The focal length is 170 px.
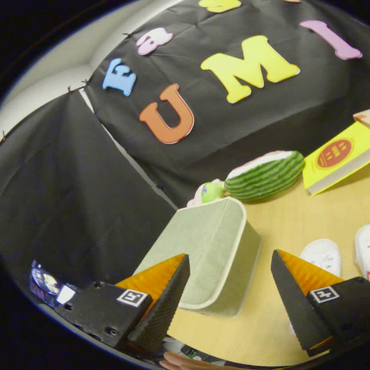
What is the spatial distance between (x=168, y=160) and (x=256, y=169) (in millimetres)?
580

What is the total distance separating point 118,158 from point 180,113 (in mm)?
544

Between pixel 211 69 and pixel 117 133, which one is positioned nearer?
pixel 211 69

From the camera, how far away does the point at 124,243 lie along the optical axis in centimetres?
93.5

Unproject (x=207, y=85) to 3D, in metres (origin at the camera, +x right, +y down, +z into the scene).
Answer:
(0.064, -0.496, 0.598)

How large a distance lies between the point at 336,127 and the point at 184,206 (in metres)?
1.052

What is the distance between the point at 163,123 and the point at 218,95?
332 millimetres

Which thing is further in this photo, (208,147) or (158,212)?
(158,212)

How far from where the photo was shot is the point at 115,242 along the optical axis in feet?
2.975

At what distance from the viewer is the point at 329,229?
25.5cm

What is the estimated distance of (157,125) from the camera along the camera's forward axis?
0.831 m

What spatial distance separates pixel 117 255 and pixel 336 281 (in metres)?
1.080

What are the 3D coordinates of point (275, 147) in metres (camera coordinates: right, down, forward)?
(0.383, -0.192, 0.627)

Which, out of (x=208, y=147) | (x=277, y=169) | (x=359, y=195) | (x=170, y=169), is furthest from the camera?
(x=170, y=169)

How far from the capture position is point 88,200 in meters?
0.881

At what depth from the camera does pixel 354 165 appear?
0.244 metres

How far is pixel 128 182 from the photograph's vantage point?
1.039 meters

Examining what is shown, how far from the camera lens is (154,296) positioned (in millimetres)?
76

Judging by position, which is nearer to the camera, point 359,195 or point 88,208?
point 359,195

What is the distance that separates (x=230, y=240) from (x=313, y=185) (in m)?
0.308

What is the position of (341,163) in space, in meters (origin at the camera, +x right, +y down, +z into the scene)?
(0.395, -0.070, 0.278)

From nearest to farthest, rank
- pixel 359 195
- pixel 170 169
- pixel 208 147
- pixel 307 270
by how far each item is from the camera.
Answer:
1. pixel 307 270
2. pixel 359 195
3. pixel 208 147
4. pixel 170 169

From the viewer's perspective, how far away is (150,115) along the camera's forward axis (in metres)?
0.817
